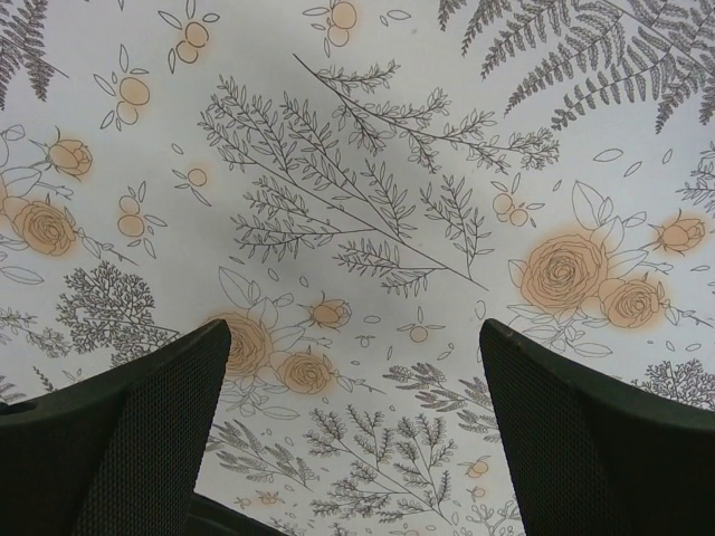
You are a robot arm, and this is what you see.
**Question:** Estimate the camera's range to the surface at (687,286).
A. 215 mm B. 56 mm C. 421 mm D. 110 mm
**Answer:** A

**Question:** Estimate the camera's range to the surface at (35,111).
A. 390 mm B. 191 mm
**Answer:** B

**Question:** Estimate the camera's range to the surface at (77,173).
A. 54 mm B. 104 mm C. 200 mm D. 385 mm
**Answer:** C

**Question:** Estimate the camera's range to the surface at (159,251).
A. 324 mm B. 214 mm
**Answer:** B

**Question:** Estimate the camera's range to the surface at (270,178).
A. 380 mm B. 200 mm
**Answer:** B

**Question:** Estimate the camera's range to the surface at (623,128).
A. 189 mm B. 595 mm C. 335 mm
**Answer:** A

